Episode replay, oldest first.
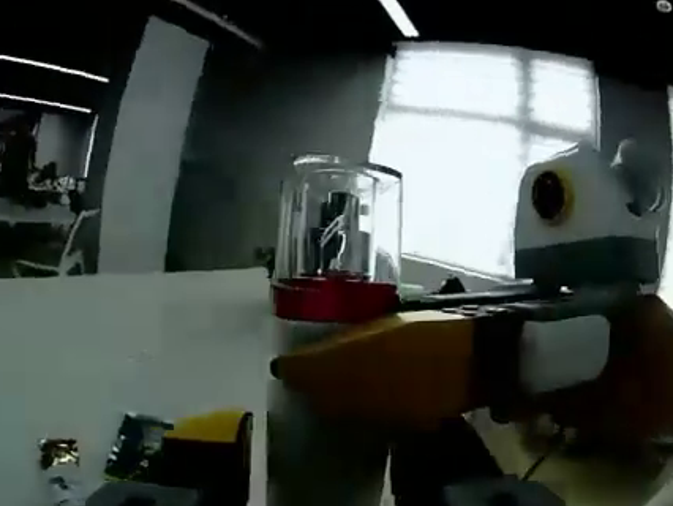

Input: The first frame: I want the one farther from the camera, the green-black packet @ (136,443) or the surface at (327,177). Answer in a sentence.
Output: The green-black packet @ (136,443) lies farther out.
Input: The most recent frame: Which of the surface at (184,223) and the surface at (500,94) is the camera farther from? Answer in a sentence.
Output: The surface at (184,223), it's more distant.
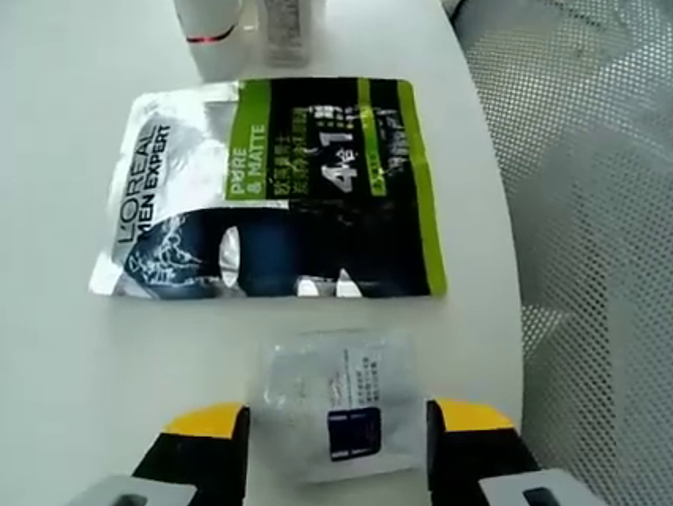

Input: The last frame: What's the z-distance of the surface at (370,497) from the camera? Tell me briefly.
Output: 0.12 metres from the camera.
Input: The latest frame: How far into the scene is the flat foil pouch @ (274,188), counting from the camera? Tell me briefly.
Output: Depth: 0.14 metres.
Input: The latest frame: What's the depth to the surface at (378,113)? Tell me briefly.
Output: Close to 0.17 metres.
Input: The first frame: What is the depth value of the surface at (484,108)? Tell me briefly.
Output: About 2.18 metres.
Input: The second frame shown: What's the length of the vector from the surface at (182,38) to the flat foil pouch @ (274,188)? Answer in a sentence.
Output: It comes to 0.14 metres.
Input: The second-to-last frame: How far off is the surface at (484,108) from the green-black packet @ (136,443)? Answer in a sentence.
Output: It comes to 2.68 metres.
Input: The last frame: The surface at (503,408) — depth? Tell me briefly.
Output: Roughly 0.13 metres from the viewpoint.
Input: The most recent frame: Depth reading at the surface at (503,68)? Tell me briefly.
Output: Roughly 0.18 metres.
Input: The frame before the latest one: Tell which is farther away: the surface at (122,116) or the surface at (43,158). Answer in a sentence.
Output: It's the surface at (43,158).
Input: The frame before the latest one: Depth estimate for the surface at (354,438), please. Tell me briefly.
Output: Looks like 0.09 metres.
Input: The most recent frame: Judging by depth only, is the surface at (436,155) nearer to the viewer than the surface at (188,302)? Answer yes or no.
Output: No.
